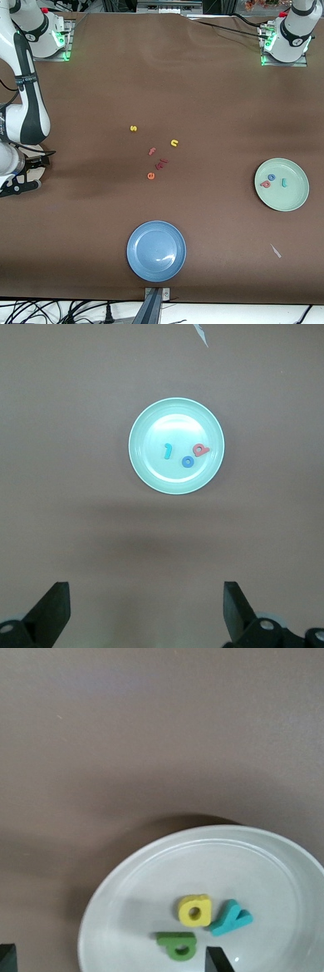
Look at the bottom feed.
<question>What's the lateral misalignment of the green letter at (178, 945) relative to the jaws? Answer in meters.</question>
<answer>0.046 to the right</answer>
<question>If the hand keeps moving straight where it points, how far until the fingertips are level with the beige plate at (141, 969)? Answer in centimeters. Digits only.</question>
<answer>10.0</answer>
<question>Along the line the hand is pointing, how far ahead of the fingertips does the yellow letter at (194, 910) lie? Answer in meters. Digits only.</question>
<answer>0.089</answer>
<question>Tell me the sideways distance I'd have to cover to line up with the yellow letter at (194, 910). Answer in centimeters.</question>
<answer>5.9 to the right</answer>
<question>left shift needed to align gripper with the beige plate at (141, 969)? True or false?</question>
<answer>False.</answer>
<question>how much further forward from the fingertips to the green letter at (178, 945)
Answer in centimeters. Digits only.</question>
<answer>8.9</answer>
